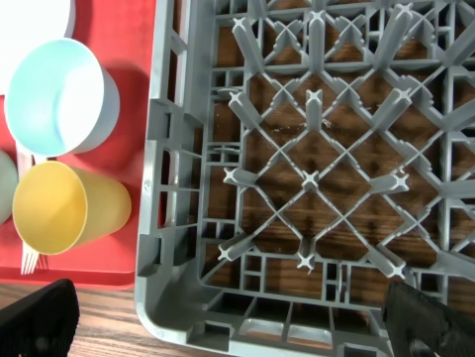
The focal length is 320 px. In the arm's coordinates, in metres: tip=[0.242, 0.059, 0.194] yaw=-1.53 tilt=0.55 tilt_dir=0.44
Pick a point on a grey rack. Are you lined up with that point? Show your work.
Grey rack: pixel (237, 320)
Going straight down, the gripper lands at: (283, 233)
Offset right in the picture: about -0.029 m
Offset up in the picture: about -0.059 m
Picture right, in the arm's axes = (cos(yaw), sin(yaw)) = (cos(-1.53), sin(-1.53)) = (0.041, -0.999)
Picture up, in the arm's axes = (-sin(yaw), cos(yaw)) = (0.999, 0.041)
Move = offset right * picture right + offset up * picture up = -0.029 * (0.041, -0.999) + (-0.059) * (0.999, 0.041) = (-0.060, 0.027) m
New position = tip + move = (0.242, 0.059) + (-0.060, 0.027) = (0.182, 0.086) m
Distance to move = sqrt((-0.060)^2 + 0.027^2) = 0.066 m
Lined up (within 0.02 m)? 0.066 >= 0.02, so no
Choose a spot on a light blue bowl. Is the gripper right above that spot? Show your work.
Light blue bowl: pixel (62, 94)
Going straight down, the gripper lands at: (283, 233)
Offset right in the picture: about -0.251 m
Offset up in the picture: about 0.149 m
Picture right, in the arm's axes = (cos(yaw), sin(yaw)) = (cos(-1.53), sin(-1.53)) = (0.041, -0.999)
Picture up, in the arm's axes = (-sin(yaw), cos(yaw)) = (0.999, 0.041)
Move = offset right * picture right + offset up * picture up = -0.251 * (0.041, -0.999) + 0.149 * (0.999, 0.041) = (0.139, 0.257) m
New position = tip + move = (0.242, 0.059) + (0.139, 0.257) = (0.381, 0.316) m
Distance to move = sqrt(0.139^2 + 0.257^2) = 0.292 m
Lined up (within 0.02 m)? 0.292 >= 0.02, so no
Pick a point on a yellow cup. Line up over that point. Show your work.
Yellow cup: pixel (71, 202)
Going straight down, the gripper lands at: (283, 233)
Offset right in the picture: about -0.206 m
Offset up in the picture: about 0.025 m
Picture right, in the arm's axes = (cos(yaw), sin(yaw)) = (cos(-1.53), sin(-1.53)) = (0.041, -0.999)
Picture up, in the arm's axes = (-sin(yaw), cos(yaw)) = (0.999, 0.041)
Move = offset right * picture right + offset up * picture up = -0.206 * (0.041, -0.999) + 0.025 * (0.999, 0.041) = (0.017, 0.207) m
New position = tip + move = (0.242, 0.059) + (0.017, 0.207) = (0.259, 0.266) m
Distance to move = sqrt(0.017^2 + 0.207^2) = 0.208 m
Lined up before the move (within 0.02 m)? 0.208 >= 0.02, so no
